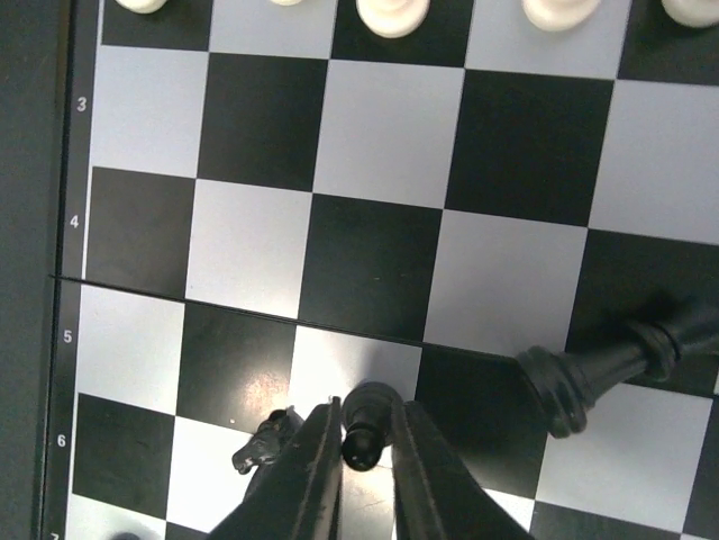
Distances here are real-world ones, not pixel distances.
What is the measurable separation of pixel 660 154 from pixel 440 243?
0.161ft

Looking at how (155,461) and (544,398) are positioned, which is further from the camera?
(155,461)

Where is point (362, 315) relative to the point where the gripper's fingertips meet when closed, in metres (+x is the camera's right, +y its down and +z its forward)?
(-0.001, -0.023, 0.012)

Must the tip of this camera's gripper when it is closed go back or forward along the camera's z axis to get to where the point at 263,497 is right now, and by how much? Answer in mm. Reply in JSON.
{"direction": "back", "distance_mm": 39}

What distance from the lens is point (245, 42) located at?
10.7cm

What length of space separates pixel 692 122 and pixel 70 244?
155 millimetres

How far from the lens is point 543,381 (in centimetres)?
8.5

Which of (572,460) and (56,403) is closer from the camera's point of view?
(572,460)

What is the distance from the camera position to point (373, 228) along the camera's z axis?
105 millimetres

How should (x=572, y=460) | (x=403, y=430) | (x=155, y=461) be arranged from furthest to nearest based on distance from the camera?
(x=155, y=461), (x=572, y=460), (x=403, y=430)

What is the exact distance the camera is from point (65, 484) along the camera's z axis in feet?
0.424

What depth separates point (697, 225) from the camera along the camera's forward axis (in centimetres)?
9.2

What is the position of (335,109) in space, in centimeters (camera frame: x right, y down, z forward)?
(-0.5, -3.8, 10.4)

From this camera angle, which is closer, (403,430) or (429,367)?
(403,430)

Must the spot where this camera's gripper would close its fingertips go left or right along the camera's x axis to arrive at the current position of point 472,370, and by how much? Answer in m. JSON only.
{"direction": "right", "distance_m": 0.025}

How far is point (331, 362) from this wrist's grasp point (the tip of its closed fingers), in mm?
20

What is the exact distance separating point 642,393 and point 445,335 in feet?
0.146

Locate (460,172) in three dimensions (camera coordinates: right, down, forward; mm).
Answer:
(24, -22, 100)

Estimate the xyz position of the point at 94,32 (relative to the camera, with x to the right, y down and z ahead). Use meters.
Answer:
(-0.069, -0.063, 0.115)

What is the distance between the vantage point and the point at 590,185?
0.095 metres

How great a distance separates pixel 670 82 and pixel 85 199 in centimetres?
14.4

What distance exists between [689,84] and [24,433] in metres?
0.212

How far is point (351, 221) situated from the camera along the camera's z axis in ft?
0.346

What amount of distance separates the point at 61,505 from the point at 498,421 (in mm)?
130

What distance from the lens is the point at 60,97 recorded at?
11.9cm

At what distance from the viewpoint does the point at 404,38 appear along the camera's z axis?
0.100m

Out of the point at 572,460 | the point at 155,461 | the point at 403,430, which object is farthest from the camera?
the point at 155,461
